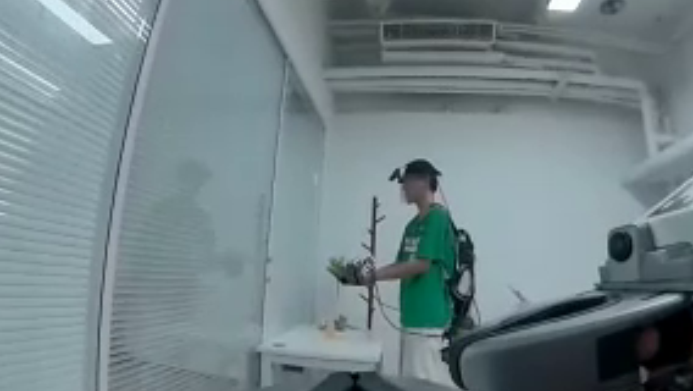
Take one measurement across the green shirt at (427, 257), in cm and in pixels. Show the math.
Physical size ≈ 59.2 cm
Edge pixels: (427, 213), (427, 328)
Size in the image = 328 - 213 = 115 px
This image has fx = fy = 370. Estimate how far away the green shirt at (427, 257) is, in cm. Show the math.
Depth = focal length * physical size / size in the image = 370 * 59.2 / 115 = 190.5 cm
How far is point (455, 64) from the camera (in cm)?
272.8
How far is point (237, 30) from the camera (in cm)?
144.2
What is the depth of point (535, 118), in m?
3.067
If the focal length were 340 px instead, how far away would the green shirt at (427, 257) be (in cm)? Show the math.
Depth = focal length * physical size / size in the image = 340 * 59.2 / 115 = 175.0 cm
